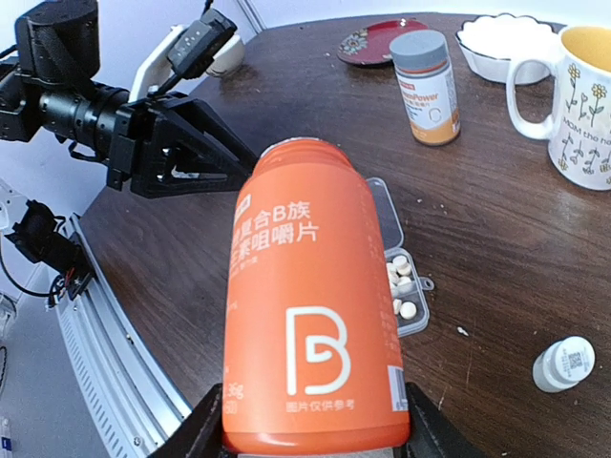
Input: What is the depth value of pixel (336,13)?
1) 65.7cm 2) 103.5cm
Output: 1
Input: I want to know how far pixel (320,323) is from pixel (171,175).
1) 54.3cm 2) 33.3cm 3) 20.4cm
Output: 3
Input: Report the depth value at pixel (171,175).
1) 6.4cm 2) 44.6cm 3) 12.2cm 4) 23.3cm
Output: 4
